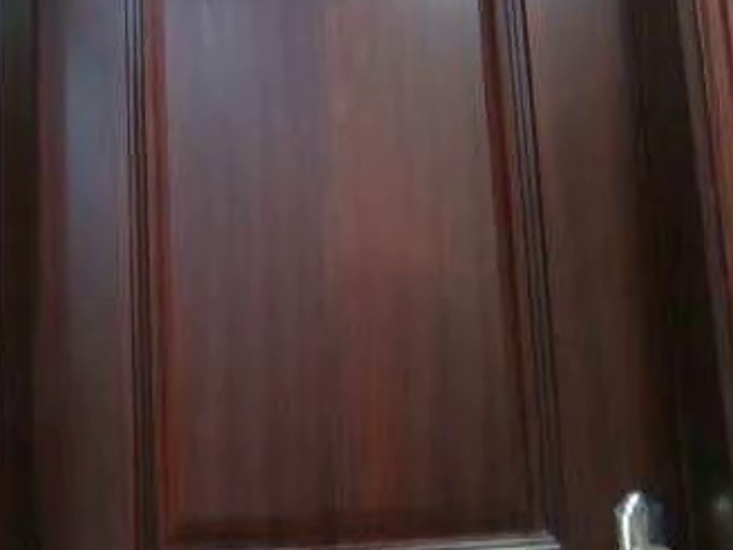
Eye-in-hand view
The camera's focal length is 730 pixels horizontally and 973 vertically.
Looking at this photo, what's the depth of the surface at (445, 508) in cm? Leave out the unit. 77.1
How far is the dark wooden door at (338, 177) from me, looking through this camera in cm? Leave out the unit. 82.4
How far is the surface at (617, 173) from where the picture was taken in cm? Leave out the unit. 81.5
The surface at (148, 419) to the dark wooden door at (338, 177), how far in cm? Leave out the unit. 29.4
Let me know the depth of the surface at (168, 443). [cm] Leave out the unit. 78.1
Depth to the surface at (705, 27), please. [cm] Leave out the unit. 74.3
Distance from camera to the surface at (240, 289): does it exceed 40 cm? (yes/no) Yes
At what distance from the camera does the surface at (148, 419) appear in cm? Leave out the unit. 78.4
